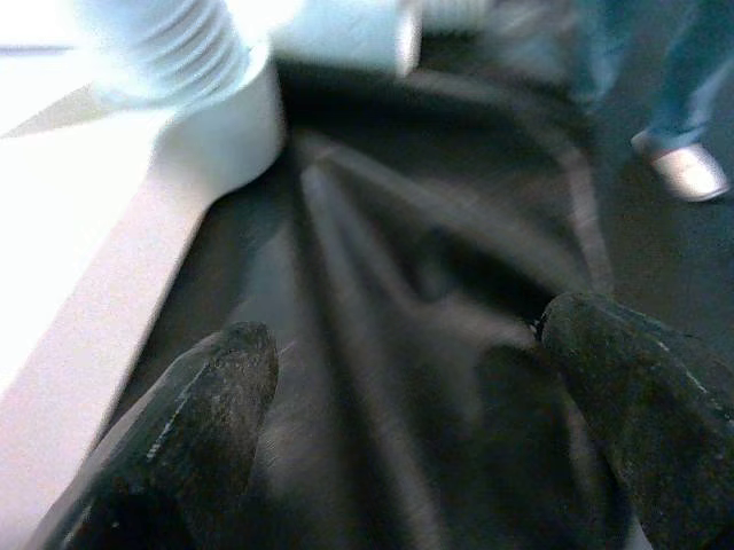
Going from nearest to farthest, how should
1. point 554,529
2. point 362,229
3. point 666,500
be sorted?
point 666,500 < point 554,529 < point 362,229

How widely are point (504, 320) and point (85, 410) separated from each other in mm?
98

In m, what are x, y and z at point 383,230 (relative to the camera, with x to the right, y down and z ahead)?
(0.004, -0.013, 0.137)

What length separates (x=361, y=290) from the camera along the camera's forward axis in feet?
0.409

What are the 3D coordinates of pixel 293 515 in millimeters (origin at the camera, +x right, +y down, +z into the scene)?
(-15, 47, 92)

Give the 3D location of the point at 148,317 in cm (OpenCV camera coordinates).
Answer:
(-5.7, 1.1, 12.2)

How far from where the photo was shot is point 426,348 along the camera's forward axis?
0.115 m

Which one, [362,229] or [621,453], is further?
[362,229]

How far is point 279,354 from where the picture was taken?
0.114 meters

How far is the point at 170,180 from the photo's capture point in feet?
0.435

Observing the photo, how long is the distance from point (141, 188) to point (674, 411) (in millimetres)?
124

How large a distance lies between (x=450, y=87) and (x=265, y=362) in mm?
115

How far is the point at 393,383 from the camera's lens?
0.110 metres

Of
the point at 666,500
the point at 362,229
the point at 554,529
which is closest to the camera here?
the point at 666,500

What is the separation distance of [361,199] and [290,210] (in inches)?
0.88

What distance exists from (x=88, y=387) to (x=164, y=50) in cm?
8.3

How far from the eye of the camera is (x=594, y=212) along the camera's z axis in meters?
0.163

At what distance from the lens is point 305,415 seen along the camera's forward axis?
105 millimetres

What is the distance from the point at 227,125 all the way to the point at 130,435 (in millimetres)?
103

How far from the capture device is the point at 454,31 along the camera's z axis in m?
0.202

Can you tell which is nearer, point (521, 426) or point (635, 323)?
point (635, 323)

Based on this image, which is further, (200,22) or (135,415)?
(200,22)

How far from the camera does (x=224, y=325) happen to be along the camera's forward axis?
0.122 m
